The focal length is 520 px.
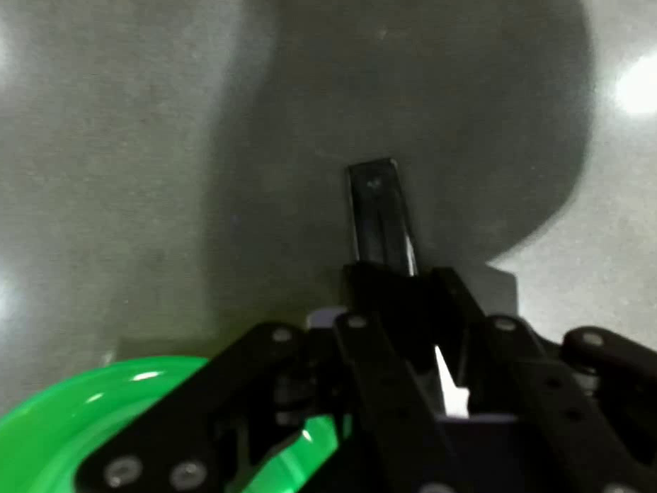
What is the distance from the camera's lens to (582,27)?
17.5 cm

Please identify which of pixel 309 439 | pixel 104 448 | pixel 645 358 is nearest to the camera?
pixel 104 448

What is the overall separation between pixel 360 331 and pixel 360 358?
1.7cm

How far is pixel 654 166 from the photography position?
0.179m

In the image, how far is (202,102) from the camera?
6.62 inches

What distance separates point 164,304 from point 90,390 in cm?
3.5

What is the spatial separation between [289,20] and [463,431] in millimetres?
135

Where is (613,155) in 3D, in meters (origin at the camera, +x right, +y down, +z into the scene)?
(0.095, -0.030, 0.178)

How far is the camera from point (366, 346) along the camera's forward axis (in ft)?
0.384

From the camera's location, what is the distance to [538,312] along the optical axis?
18.0 centimetres

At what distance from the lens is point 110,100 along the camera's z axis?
0.166m

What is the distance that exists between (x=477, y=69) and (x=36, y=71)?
5.63 inches

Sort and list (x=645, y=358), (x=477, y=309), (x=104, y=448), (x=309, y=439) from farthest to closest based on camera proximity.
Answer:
(x=309, y=439)
(x=477, y=309)
(x=645, y=358)
(x=104, y=448)

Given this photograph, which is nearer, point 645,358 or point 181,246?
point 645,358

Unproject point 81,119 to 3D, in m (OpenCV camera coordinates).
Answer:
(-0.080, -0.041, 0.166)

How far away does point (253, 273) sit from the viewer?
17.3cm

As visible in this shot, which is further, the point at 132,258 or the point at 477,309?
the point at 132,258

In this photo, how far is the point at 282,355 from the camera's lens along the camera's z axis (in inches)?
4.46

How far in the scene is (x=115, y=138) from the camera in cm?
16.7

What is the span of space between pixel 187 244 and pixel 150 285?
0.060 feet

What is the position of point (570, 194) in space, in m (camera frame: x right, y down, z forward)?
(0.081, -0.017, 0.178)

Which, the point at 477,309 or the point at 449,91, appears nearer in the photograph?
the point at 477,309

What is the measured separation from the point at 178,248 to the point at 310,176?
0.050m
